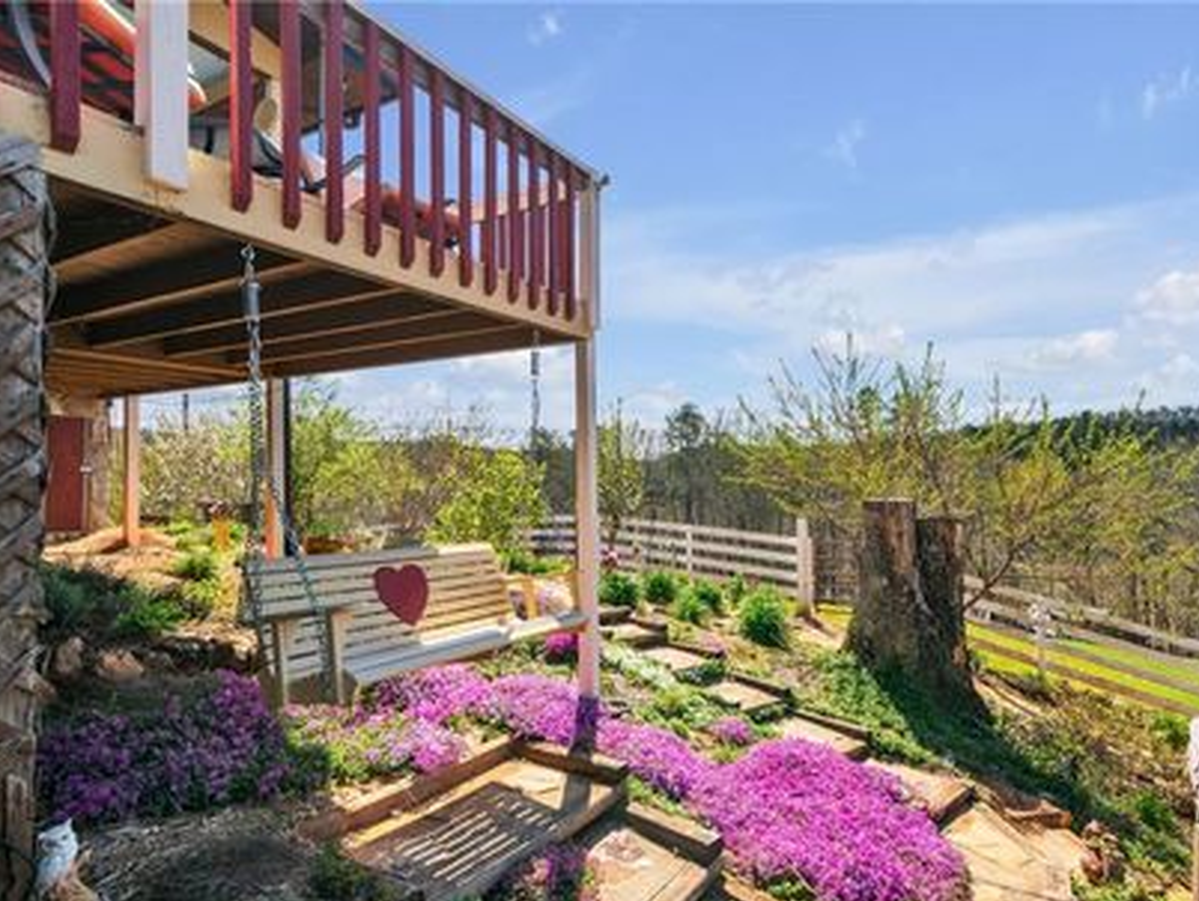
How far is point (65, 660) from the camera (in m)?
3.633
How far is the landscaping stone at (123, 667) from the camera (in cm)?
379.9
